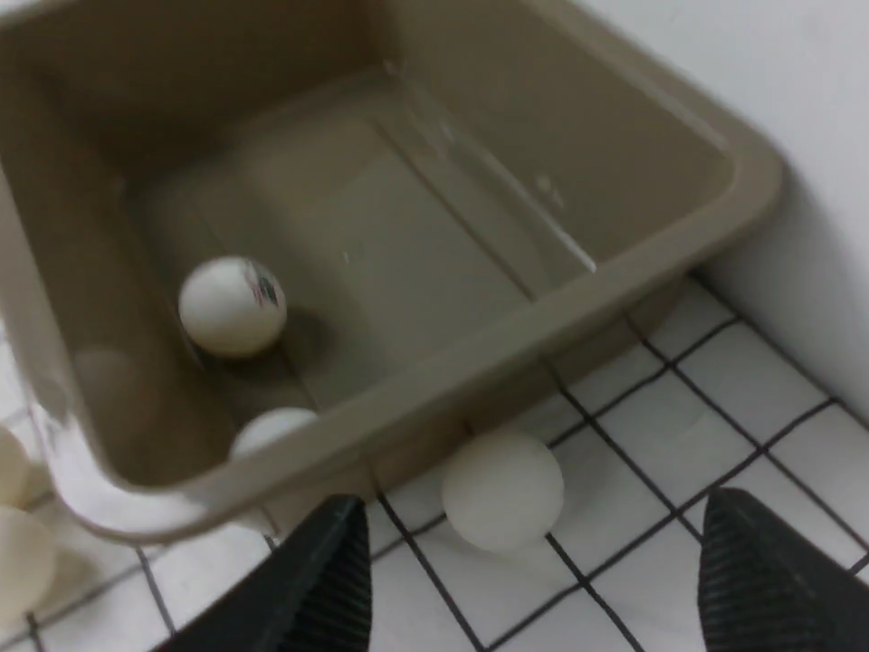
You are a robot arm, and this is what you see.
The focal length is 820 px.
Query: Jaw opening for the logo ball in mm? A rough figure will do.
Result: 41 mm
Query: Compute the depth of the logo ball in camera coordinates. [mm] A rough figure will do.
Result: 316 mm
